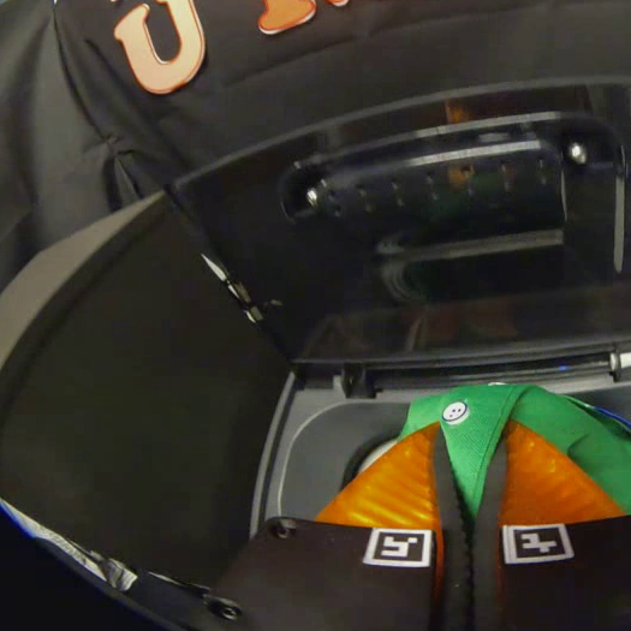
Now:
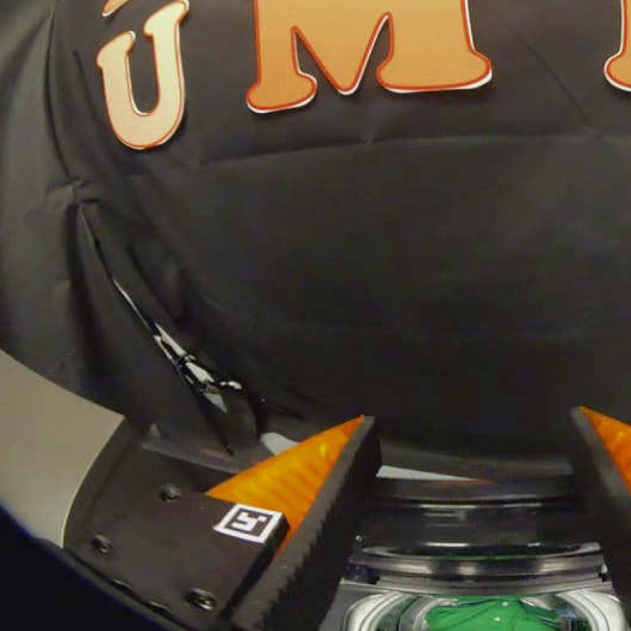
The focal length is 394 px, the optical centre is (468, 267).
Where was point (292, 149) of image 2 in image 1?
[303, 56]
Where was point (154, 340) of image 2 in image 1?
[198, 266]
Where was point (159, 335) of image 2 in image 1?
[204, 262]
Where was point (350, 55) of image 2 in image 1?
out of view
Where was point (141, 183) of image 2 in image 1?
[171, 123]
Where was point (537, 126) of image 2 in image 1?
[501, 4]
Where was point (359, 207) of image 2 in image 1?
[366, 91]
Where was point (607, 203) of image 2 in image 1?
[577, 59]
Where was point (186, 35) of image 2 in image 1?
out of view
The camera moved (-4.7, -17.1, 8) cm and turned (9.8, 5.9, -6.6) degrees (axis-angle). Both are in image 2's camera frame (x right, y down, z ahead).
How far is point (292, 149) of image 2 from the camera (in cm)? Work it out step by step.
Match in image 1: (303, 56)
Lens distortion: too large to triangulate
Depth by eye ≈ 55.0 cm
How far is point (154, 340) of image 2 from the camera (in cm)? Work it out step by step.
Match in image 1: (198, 266)
Lens distortion: too large to triangulate
Depth by eye ≈ 80.2 cm
